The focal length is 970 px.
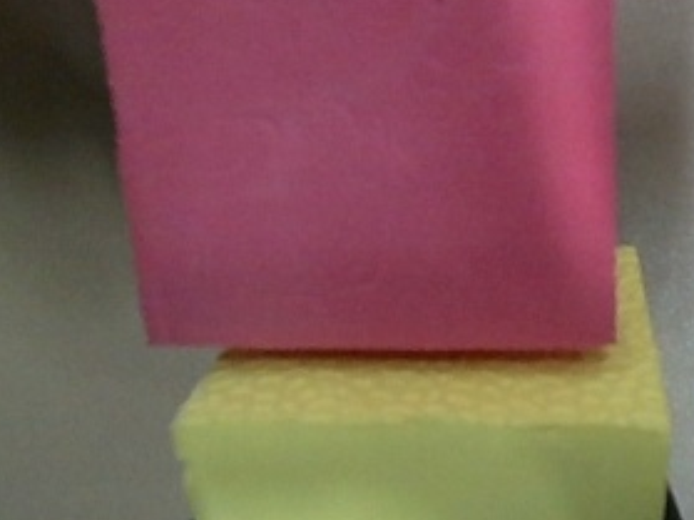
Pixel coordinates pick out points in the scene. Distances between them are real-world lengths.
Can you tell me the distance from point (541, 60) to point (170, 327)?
0.06 metres

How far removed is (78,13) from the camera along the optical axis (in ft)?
0.58

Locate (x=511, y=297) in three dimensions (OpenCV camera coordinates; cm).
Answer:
(2.0, 0.4, 11.5)

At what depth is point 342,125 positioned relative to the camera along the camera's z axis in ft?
0.36

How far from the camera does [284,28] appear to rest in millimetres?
107

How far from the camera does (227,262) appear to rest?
4.73 inches

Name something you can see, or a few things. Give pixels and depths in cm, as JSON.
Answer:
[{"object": "pink-red cube", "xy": [361, 93], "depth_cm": 10.8}]

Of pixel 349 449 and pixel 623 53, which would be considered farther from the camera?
pixel 623 53

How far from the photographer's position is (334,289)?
119mm

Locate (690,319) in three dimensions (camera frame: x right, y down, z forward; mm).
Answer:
(64, 12, 175)

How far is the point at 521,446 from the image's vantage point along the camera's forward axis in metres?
0.11

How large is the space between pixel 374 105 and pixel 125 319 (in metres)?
0.11

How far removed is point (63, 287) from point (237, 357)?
3.08 inches

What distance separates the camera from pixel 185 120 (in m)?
0.11

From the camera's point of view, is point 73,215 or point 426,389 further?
point 73,215

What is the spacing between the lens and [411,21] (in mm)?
103
